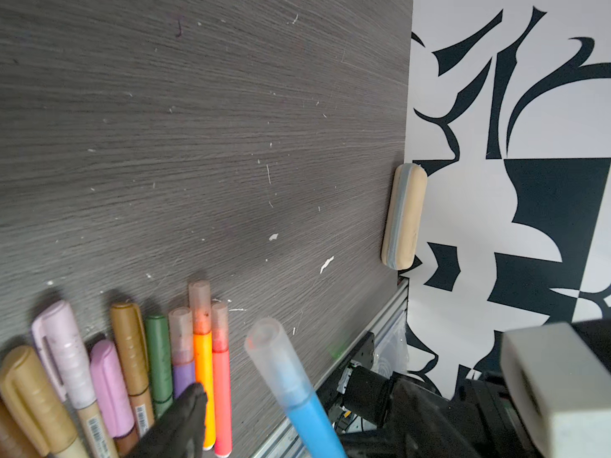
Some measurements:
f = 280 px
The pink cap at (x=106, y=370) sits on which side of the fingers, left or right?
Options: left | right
left
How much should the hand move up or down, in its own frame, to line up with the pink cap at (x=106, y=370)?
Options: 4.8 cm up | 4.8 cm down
4.8 cm down
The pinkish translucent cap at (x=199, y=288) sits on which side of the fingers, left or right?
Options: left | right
left
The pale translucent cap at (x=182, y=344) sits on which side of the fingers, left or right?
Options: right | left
left
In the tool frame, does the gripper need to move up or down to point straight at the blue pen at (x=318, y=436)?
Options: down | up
down
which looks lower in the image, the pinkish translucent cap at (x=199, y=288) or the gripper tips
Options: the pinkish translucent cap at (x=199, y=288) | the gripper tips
the gripper tips
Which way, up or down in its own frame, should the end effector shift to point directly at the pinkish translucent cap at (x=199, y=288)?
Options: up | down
down
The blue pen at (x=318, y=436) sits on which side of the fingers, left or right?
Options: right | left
right
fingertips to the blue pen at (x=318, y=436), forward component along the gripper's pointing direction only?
1.4 cm
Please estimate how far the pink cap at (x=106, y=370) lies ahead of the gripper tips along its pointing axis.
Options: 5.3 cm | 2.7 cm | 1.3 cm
5.3 cm
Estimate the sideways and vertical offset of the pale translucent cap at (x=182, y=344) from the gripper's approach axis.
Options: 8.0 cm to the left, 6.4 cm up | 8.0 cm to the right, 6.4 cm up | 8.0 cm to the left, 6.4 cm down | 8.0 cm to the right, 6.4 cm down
8.0 cm to the left, 6.4 cm down
